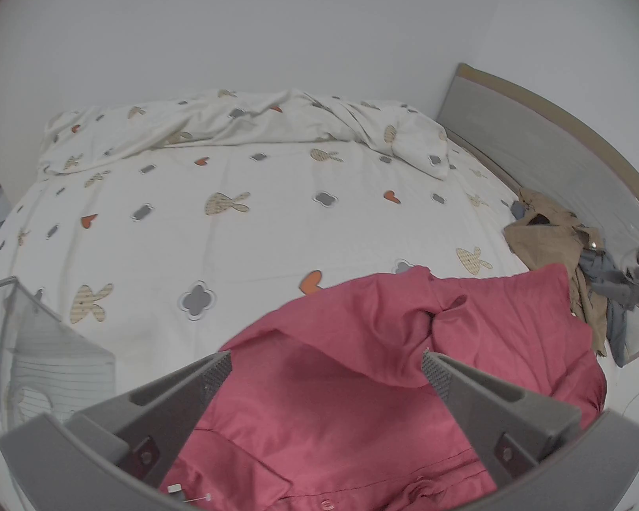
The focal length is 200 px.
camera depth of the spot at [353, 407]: 0.168 metres
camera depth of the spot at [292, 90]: 0.558 metres
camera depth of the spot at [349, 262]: 0.285 metres
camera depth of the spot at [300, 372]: 0.177 metres
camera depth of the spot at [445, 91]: 0.821 metres
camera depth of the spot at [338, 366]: 0.188 metres
